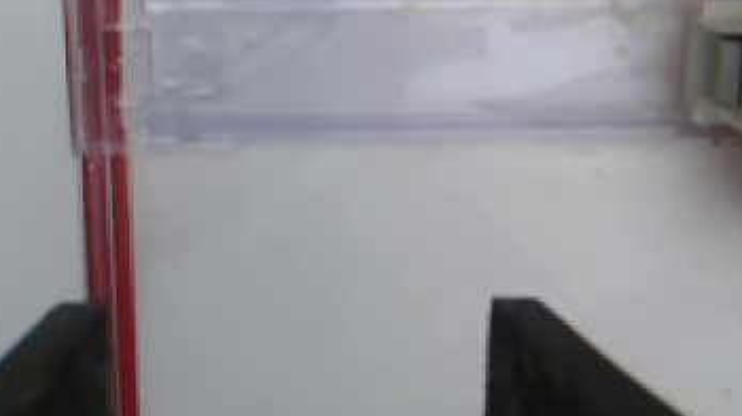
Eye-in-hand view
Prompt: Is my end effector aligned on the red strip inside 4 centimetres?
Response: No

